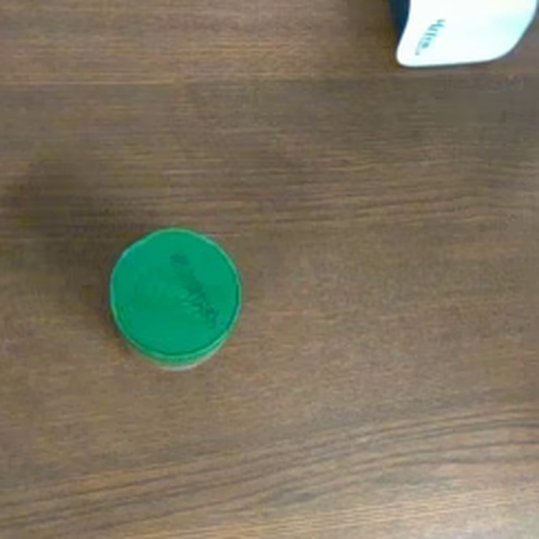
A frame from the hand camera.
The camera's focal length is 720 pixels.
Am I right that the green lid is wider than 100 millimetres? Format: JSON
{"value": false}
